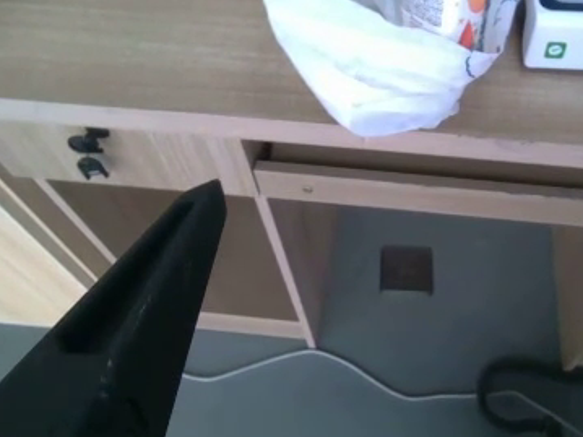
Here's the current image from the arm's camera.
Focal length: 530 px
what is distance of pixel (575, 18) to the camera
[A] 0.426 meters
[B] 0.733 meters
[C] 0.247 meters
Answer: A
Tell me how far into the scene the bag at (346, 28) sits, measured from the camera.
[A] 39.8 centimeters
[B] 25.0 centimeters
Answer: A
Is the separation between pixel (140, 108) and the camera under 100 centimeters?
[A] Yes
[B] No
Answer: A
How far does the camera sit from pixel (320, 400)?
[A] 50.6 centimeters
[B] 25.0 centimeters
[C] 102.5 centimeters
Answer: C
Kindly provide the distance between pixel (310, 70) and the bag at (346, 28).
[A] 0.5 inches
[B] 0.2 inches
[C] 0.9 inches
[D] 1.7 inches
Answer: D
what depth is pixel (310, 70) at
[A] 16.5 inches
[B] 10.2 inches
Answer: A
